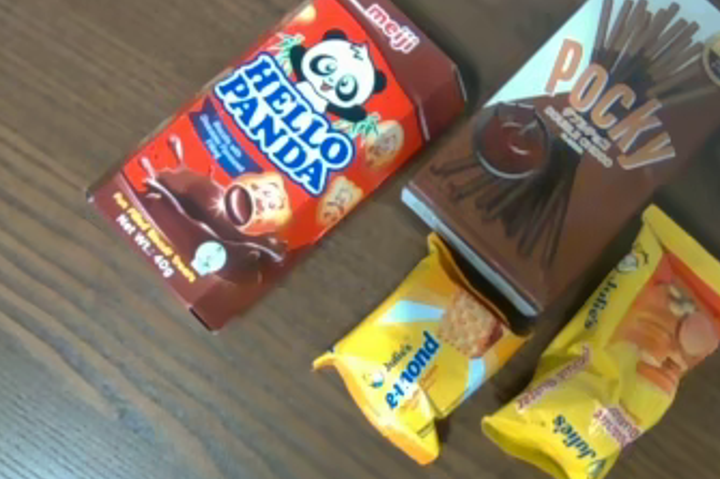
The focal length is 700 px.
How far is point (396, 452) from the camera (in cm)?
30.0
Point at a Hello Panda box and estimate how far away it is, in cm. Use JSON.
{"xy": [314, 117], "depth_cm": 26.9}
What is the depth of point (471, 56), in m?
0.31
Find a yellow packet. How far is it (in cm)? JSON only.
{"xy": [671, 299], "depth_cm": 27.7}
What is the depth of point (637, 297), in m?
0.28
